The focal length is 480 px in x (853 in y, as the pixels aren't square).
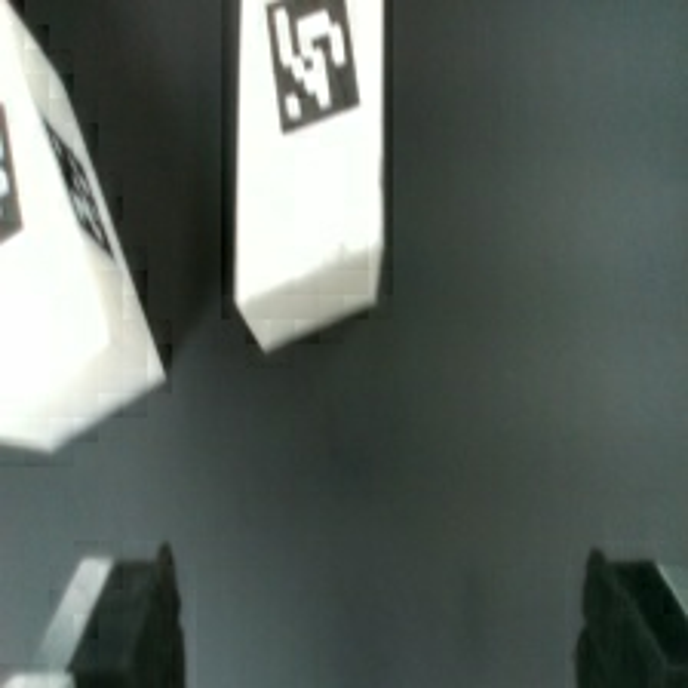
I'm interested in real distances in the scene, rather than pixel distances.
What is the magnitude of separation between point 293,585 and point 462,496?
51mm

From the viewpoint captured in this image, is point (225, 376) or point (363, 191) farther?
point (225, 376)

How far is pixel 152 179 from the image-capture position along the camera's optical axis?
0.149 m

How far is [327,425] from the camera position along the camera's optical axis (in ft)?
0.470

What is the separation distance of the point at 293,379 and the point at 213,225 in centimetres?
3.6

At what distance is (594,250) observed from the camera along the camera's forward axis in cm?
14.9

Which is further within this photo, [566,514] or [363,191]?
[566,514]

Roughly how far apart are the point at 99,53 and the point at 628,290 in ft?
0.550

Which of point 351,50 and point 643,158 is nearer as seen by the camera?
point 351,50

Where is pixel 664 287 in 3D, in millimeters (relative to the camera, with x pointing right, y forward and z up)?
(96, 148, 9)

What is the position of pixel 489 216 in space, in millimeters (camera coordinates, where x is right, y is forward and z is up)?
(43, 150, 21)

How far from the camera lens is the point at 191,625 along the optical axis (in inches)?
5.43

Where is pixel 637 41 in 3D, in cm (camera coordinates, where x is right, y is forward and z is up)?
(9.2, 15.5, 5.3)

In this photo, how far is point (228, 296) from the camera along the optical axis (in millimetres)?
146

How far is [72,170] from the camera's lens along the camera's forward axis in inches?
5.05

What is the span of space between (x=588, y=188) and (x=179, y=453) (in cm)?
13.2

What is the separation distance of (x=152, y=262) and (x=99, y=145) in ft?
0.087

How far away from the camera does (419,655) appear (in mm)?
138

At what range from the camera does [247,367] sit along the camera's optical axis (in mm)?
145

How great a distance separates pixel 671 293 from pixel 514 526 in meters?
0.064

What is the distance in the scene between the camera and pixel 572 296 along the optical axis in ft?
0.485
